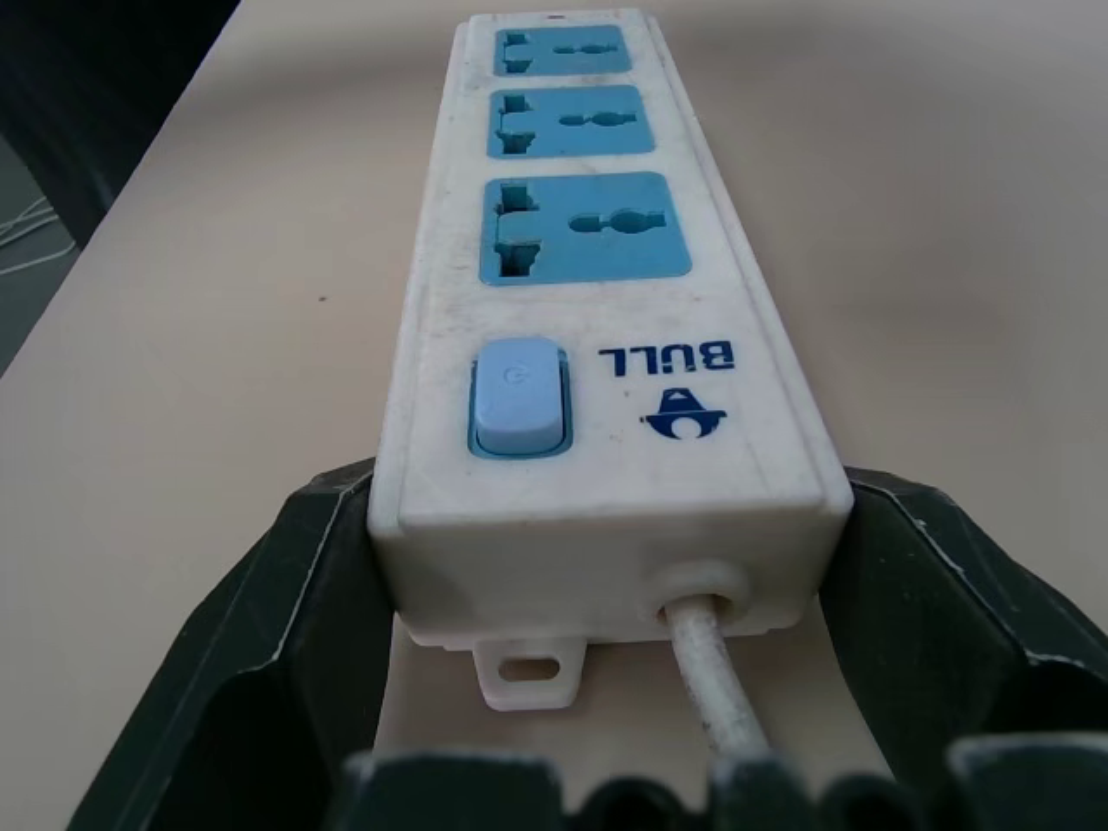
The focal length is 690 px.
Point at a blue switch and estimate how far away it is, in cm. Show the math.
Pixel: (516, 416)
Opposite edges: (473, 397), (563, 397)
Size in the image = 563 - 473 = 90 px
Physical size: about 1.1 cm
Depth = focal length * physical size / size in the image = 690 * 1.1 / 90 = 8.4 cm
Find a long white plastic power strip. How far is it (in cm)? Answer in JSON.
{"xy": [532, 541], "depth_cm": 7.7}
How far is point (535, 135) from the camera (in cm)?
13.6
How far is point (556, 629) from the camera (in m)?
0.09
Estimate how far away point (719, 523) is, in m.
0.08
